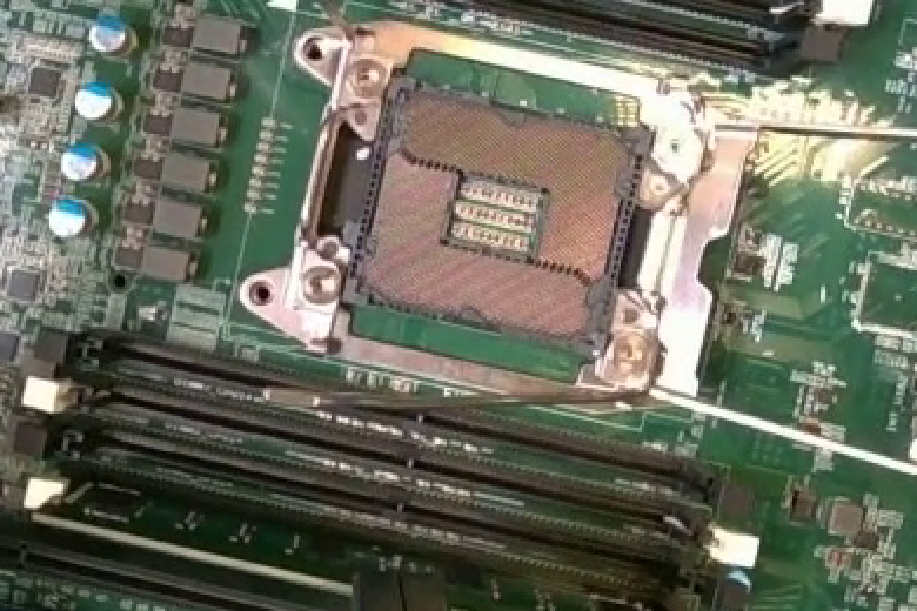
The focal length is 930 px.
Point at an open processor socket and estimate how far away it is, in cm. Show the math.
Pixel: (485, 212)
Endpoints: (311, 176), (699, 262)
Size in the image = sqrt((699 - 311)**2 + (262 - 176)**2) = 397 px
True size ~ 8.5 cm
Depth = focal length * true size / size in the image = 930 * 8.5 / 397 = 19.9 cm
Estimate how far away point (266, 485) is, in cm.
20.7
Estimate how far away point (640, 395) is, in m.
0.202
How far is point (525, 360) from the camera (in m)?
0.208
